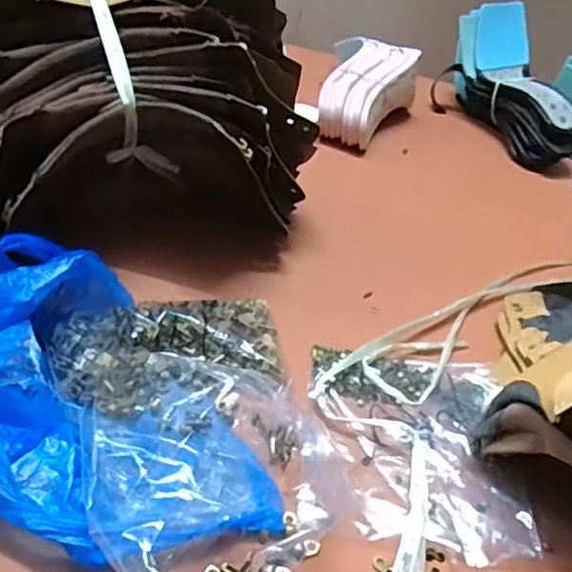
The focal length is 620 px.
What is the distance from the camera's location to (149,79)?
49.1 cm

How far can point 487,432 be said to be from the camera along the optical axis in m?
0.39

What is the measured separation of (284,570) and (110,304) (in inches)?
9.14

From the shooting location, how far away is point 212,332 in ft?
1.42

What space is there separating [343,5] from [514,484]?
2.788 ft

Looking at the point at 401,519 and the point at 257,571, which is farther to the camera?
the point at 401,519

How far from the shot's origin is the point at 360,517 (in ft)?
1.18

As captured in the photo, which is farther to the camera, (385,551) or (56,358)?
(56,358)

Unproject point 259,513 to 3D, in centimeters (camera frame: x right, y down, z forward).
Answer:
(-1.6, 13.2, 34.8)

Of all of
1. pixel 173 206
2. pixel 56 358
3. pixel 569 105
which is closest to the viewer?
pixel 56 358

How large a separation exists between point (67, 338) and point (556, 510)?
1.126 ft

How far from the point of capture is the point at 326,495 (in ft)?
1.21

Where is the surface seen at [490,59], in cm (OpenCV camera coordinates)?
(26.2, -28.9, 81.7)

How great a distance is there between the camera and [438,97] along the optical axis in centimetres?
84.9

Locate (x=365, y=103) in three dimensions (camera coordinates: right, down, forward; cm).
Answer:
(9.0, -20.7, 72.0)

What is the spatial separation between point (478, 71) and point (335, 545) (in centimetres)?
66.6

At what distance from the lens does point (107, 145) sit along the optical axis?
1.628 ft

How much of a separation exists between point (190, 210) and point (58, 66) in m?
0.19

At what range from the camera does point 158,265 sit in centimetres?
63.0

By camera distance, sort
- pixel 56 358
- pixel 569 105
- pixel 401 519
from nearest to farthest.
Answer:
pixel 401 519, pixel 56 358, pixel 569 105

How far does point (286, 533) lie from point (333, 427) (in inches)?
3.37

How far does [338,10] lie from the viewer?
1.02m

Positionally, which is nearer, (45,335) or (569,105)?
(45,335)
